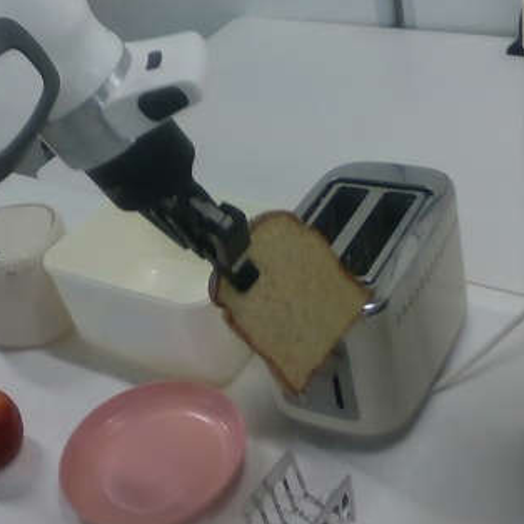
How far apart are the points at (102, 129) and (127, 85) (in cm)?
3.4
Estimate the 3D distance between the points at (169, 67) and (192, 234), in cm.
14.6
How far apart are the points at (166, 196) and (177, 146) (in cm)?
3.7
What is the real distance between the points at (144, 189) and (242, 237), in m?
0.087
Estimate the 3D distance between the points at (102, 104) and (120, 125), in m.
0.020
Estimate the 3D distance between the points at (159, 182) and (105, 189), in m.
0.041
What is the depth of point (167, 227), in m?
0.784
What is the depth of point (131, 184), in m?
0.715
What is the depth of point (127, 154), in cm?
71.2
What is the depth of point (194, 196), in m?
0.737
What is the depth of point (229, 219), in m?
0.730
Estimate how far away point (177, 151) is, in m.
0.725
